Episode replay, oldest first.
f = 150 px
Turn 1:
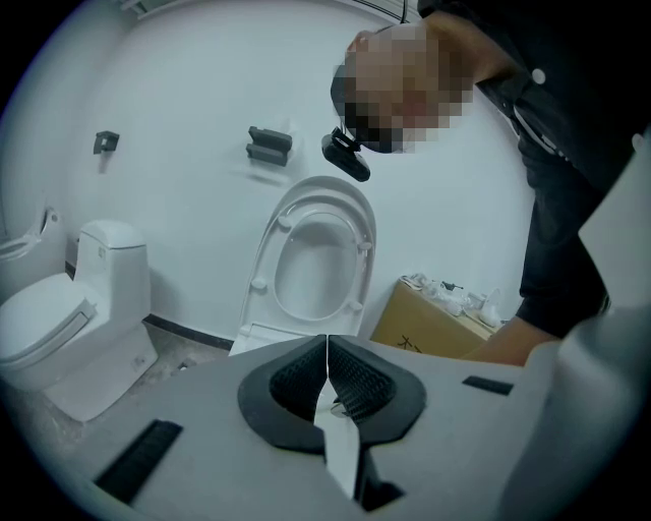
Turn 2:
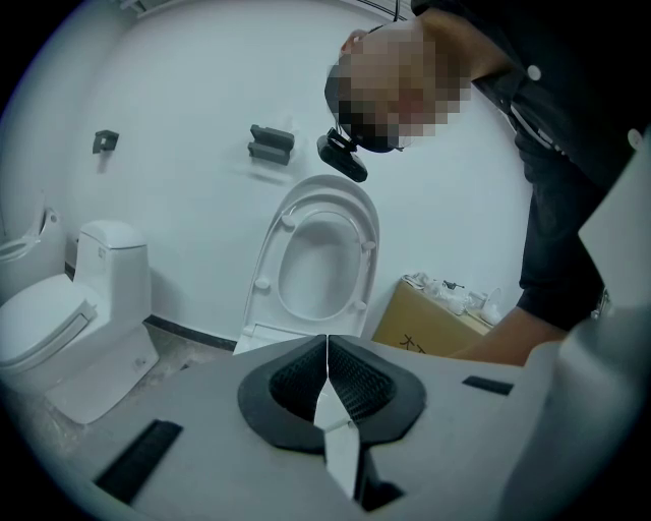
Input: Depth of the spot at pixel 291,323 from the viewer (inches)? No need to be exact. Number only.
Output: 18
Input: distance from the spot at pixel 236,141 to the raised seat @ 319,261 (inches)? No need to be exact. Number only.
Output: 25
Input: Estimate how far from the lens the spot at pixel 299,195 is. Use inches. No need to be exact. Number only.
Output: 17
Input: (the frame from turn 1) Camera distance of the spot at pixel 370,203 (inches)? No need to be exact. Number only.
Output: 28
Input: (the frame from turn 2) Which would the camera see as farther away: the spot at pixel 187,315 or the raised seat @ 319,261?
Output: spot at pixel 187,315
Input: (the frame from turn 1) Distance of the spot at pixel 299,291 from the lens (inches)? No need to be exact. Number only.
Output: 21
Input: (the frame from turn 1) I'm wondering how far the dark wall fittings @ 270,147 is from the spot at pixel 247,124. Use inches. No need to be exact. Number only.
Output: 7
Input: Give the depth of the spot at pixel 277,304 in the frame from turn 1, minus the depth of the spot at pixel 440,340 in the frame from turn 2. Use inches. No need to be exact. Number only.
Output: -3
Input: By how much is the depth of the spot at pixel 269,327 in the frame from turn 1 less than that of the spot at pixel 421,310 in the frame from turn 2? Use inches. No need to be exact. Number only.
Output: 9
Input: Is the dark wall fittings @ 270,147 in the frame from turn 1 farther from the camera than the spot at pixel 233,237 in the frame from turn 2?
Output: no
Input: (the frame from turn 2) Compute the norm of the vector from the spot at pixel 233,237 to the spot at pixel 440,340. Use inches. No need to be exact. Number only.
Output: 41
